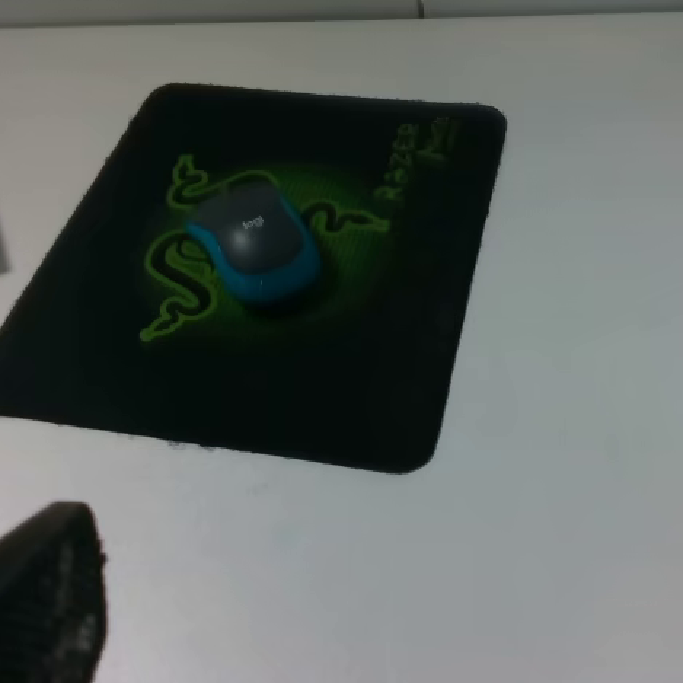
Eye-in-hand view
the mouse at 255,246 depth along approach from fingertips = 34.9 centimeters
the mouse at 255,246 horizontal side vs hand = left
